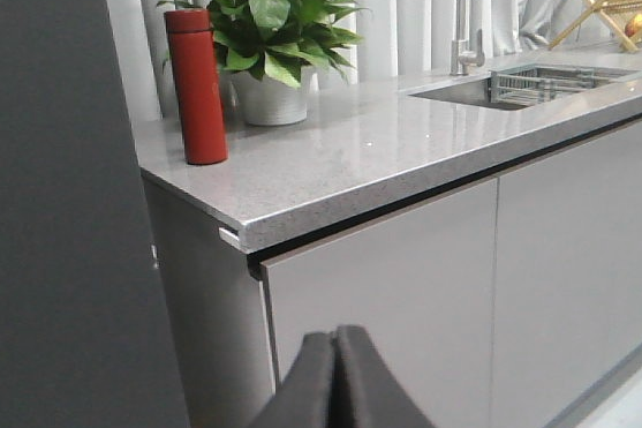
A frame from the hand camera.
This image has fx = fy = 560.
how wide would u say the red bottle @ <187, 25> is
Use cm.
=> I'd say 6.3 cm.
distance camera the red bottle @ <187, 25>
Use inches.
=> Around 31.7 in.
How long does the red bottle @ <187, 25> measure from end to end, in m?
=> 0.225 m.
